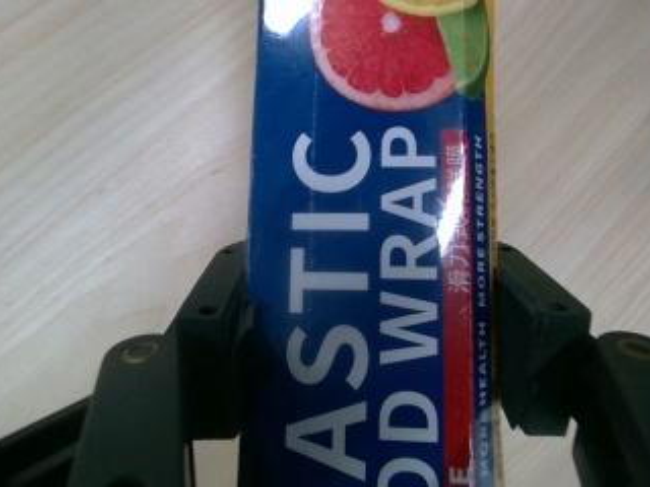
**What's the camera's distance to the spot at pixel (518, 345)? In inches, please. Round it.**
3 in

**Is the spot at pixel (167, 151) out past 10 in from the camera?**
No

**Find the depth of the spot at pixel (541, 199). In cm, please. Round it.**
22 cm

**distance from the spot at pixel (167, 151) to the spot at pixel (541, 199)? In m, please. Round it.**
0.18 m

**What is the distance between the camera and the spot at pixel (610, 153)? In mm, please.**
232 mm

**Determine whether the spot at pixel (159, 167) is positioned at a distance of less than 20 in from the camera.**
Yes

